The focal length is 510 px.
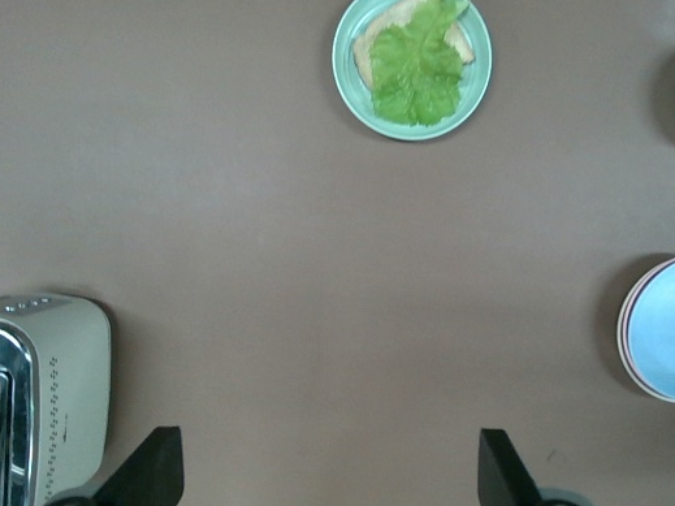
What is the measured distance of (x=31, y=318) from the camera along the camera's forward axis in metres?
0.545

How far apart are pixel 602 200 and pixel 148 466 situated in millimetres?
677

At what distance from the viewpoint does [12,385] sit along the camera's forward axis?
0.515 metres

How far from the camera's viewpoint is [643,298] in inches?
25.47

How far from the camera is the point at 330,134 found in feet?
2.153

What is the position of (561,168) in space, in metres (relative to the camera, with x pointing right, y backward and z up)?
(0.296, -0.655, 0.112)

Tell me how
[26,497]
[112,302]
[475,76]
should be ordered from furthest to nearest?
[112,302]
[475,76]
[26,497]

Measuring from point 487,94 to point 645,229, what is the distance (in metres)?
0.282

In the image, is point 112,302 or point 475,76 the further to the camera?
point 112,302

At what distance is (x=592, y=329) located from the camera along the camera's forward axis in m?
0.669

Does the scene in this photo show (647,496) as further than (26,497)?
Yes

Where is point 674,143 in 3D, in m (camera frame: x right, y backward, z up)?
(0.449, -0.651, 0.146)

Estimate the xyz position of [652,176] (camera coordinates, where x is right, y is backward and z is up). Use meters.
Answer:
(0.422, -0.654, 0.103)

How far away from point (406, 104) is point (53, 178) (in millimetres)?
460

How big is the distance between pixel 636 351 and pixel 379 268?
366 mm

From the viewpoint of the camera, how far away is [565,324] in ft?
2.195

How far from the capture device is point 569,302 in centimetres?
66.7

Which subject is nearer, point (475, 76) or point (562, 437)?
point (475, 76)

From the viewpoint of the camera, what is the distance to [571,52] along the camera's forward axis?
25.41 inches

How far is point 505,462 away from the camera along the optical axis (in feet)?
0.407

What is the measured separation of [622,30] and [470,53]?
8.40 inches

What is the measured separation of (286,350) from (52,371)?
0.884 feet

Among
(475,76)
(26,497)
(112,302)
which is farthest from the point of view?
(112,302)
